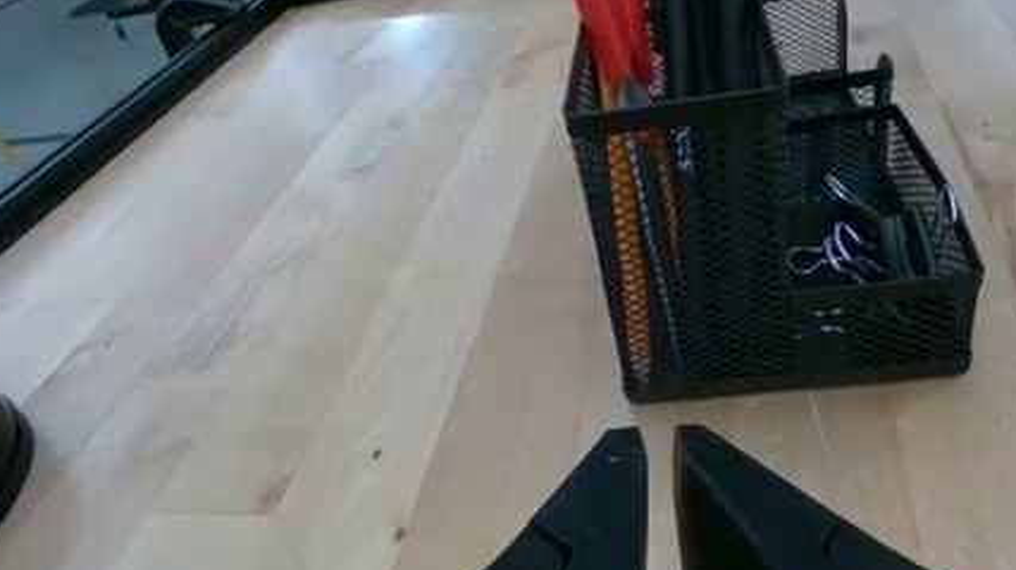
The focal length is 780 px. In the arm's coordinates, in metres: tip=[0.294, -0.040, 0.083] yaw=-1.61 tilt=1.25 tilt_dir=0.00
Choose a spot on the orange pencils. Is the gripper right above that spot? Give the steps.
Orange pencils: at (630, 270)
Spot straight below the gripper: below the picture
Offset right in the picture ≈ -0.002 m
Offset up in the picture ≈ 0.101 m
Picture right, in the arm's axes = (cos(yaw), sin(yaw)) = (cos(-1.61), sin(-1.61)) = (-0.039, -0.999)
Picture up, in the arm's axes = (-sin(yaw), cos(yaw)) = (0.999, -0.039)
Move = offset right × picture right + offset up × picture up = -0.002 × (-0.039, -0.999) + 0.101 × (0.999, -0.039) = (0.101, -0.002) m
Target = tip + move = (0.294, -0.040) + (0.101, -0.002) = (0.395, -0.042) m
Distance to move = √(0.101² + (-0.002)²) = 0.101 m
Lined up (within 0.02 m)? 0.101 ≥ 0.02, so no
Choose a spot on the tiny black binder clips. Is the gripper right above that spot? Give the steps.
Tiny black binder clips: at (855, 239)
Spot straight below the gripper: below the picture
Offset right in the picture ≈ 0.073 m
Offset up in the picture ≈ 0.145 m
Picture right, in the arm's axes = (cos(yaw), sin(yaw)) = (cos(-1.61), sin(-1.61)) = (-0.039, -0.999)
Picture up, in the arm's axes = (-sin(yaw), cos(yaw)) = (0.999, -0.039)
Move = offset right × picture right + offset up × picture up = 0.073 × (-0.039, -0.999) + 0.145 × (0.999, -0.039) = (0.142, -0.079) m
Target = tip + move = (0.294, -0.040) + (0.142, -0.079) = (0.436, -0.119) m
Distance to move = √(0.142² + (-0.079)²) = 0.162 m
Lined up (within 0.02 m)? 0.162 ≥ 0.02, so no
